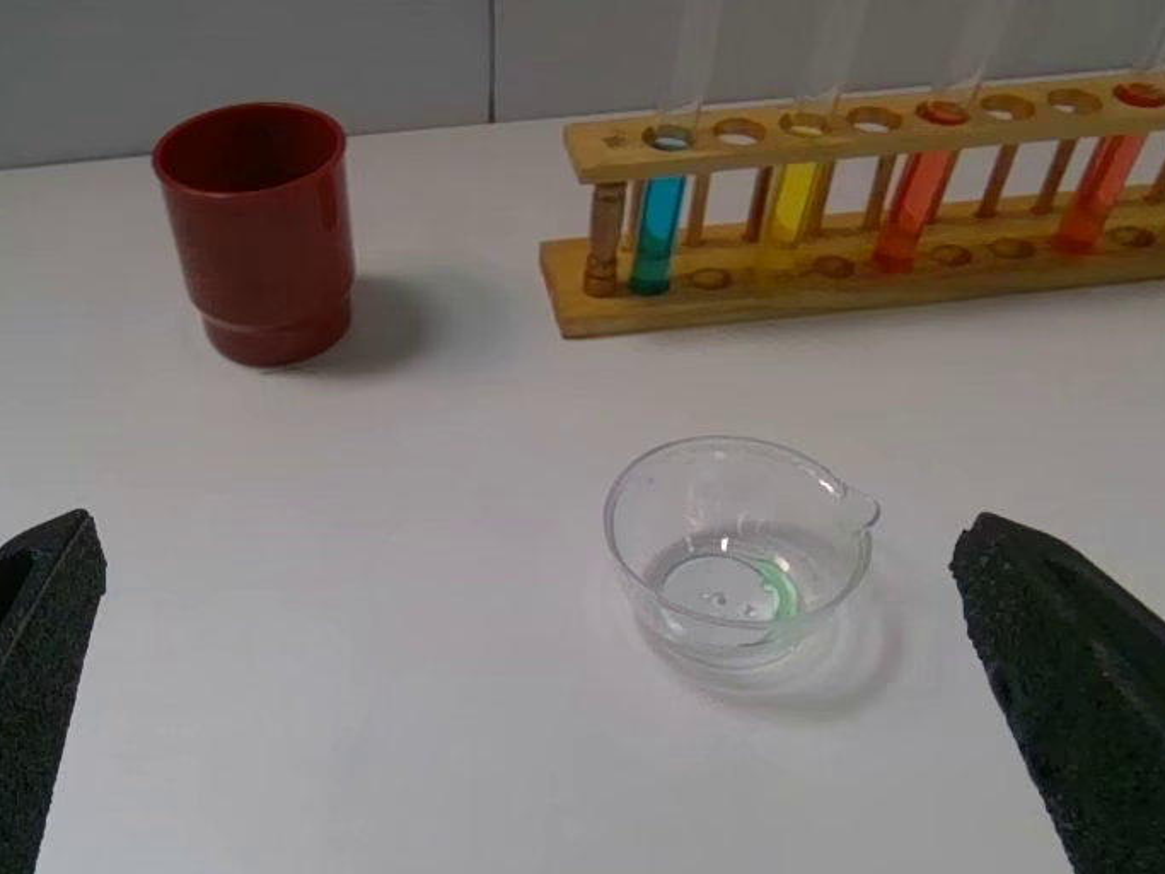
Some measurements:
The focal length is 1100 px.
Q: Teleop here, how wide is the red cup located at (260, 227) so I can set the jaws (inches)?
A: 2.9 inches
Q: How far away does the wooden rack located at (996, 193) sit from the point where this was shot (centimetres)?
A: 51.7 centimetres
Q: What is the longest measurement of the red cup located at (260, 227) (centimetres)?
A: 11.5 centimetres
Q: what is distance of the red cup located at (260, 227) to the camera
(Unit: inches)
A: 17.6 inches
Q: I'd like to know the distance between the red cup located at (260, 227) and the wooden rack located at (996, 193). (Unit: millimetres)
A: 346 millimetres
